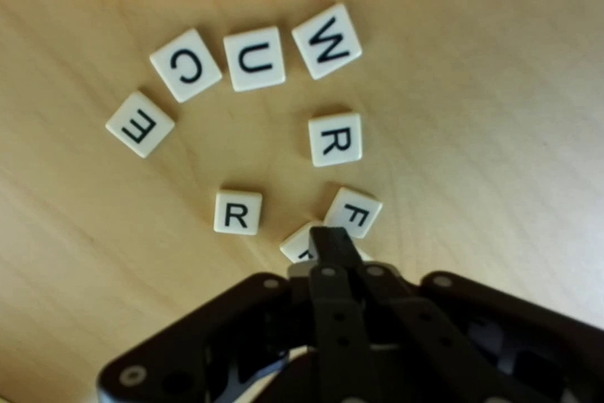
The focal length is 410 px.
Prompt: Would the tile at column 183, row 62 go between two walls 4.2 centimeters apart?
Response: Yes.

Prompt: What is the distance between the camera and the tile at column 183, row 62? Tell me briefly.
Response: Depth: 14.1 centimeters.

